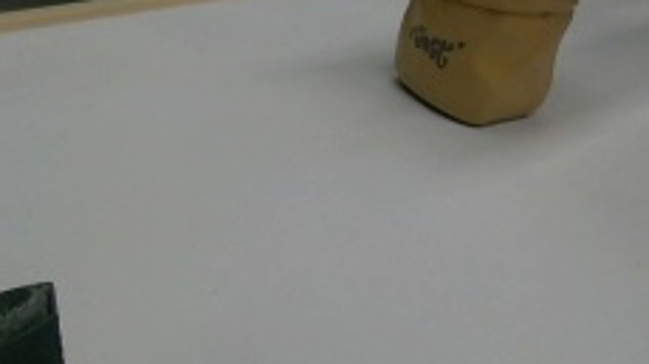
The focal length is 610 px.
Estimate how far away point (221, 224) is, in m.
0.235
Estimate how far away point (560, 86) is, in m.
0.372
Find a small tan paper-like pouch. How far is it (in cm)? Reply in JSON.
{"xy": [489, 18], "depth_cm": 28.0}
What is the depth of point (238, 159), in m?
0.271
